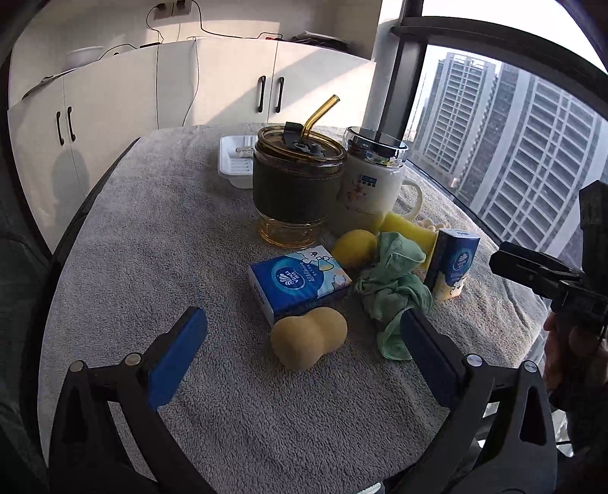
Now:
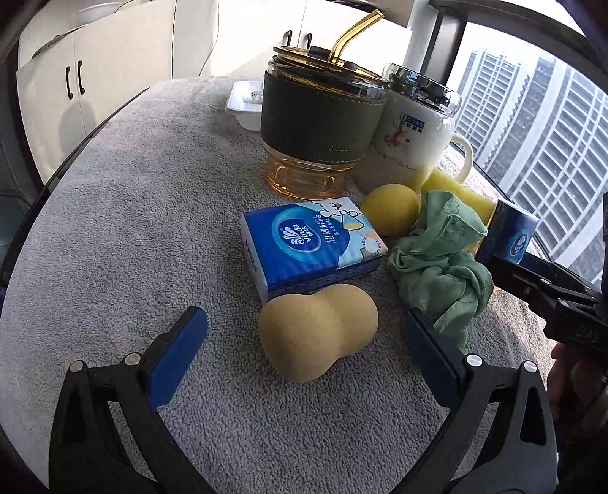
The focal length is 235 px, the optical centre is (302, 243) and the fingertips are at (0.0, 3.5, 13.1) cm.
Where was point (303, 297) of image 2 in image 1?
[297, 318]
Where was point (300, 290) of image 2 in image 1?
[294, 313]
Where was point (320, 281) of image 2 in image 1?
[307, 306]
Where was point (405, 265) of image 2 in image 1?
[366, 289]
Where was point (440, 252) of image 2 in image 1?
[391, 278]
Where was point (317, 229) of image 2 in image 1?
[301, 272]
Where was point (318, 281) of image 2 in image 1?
[305, 307]
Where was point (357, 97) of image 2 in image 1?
[322, 176]
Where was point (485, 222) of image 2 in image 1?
[427, 249]
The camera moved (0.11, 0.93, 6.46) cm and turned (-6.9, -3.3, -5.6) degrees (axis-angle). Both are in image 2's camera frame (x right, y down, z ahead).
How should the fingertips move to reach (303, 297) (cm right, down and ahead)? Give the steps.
Match in image 1: (297, 318)
Lens distortion: too large to triangulate
Depth by eye ≈ 9.6 cm
Right of the camera = (x - centre x) × depth / focal length = (303 - 302) × 9.6 / 235 = 0.0 cm
Down from the camera = (y - centre y) × depth / focal length = (297 - 243) × 9.6 / 235 = 2.2 cm
Offset = (right, down, depth) - fingertips = (0.0, 2.2, 9.6) - (0.0, 3.5, 13.1) = (0.0, -1.3, -3.5) cm
Would the fingertips close on that exact spot? no
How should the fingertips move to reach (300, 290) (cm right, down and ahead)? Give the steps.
Match in image 1: (294, 313)
Lens distortion: small
Corrected for the turn = (294, 313) rotated by (6.9, 3.3, 5.6) degrees = (302, 283)
Parallax in y = 283 - 290 = -7 px, too small to triangulate
Depth by eye ≈ 12.2 cm
Right of the camera = (x - centre x) × depth / focal length = (300 - 302) × 12.2 / 235 = -0.1 cm
Down from the camera = (y - centre y) × depth / focal length = (290 - 243) × 12.2 / 235 = 2.4 cm
Offset = (right, down, depth) - fingertips = (-0.1, 2.4, 12.2) - (0.0, 3.5, 13.1) = (-0.1, -1.1, -0.9) cm
Would the fingertips close on that exact spot? maybe
